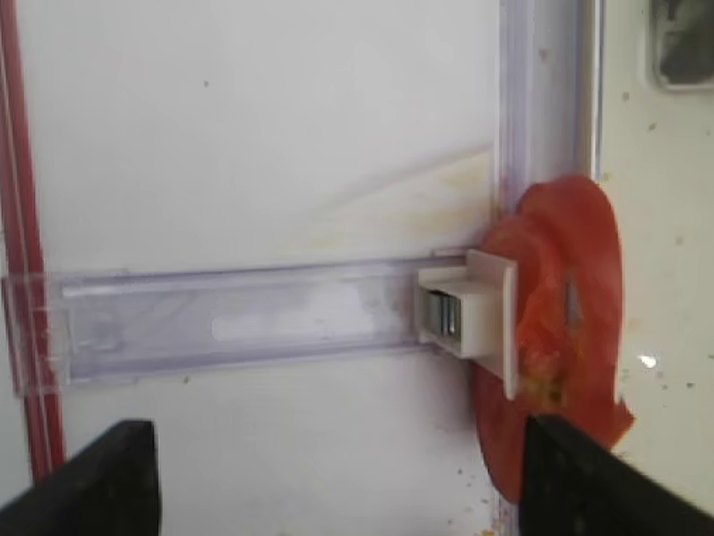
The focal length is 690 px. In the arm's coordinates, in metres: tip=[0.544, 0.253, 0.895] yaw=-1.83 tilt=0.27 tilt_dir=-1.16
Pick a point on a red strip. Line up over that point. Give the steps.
Red strip: pixel (31, 364)
Going straight down, the gripper lands at: (260, 317)
Offset right in the image ~ -0.075 m
Offset up in the image ~ -0.011 m
Image right, in the arm's axes = (cos(yaw), sin(yaw)) = (cos(-1.83), sin(-1.83)) = (-0.256, -0.967)
Image up, in the arm's axes = (-sin(yaw), cos(yaw)) = (0.967, -0.256)
Move = offset right * image right + offset up * image up = -0.075 * (-0.256, -0.967) + (-0.011) * (0.967, -0.256) = (0.009, 0.075) m
Goal = tip + move = (0.544, 0.253) + (0.009, 0.075) = (0.553, 0.328) m
Distance to move = sqrt(0.009**2 + 0.075**2) = 0.076 m
Lined up already (within 0.02 m)? 0.076 >= 0.02, so no
